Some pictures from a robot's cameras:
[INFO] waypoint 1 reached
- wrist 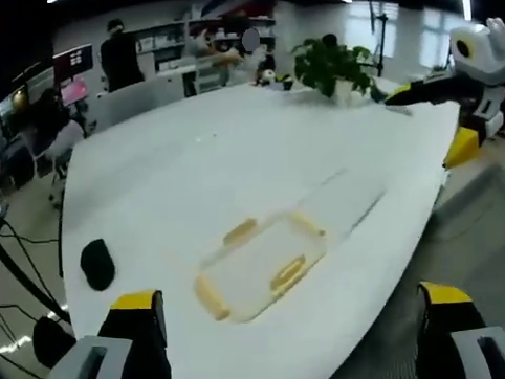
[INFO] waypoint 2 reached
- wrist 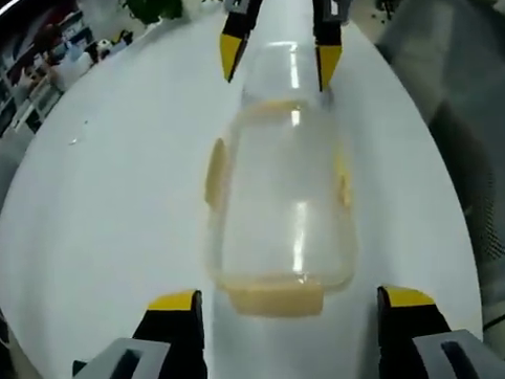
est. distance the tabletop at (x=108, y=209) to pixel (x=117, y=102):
27.2 cm
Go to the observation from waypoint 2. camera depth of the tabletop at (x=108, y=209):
22.4 cm
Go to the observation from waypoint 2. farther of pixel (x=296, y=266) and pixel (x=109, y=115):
Pixel (x=109, y=115)
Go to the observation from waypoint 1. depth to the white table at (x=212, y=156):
55.9 cm
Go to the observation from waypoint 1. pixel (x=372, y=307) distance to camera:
22.4 cm
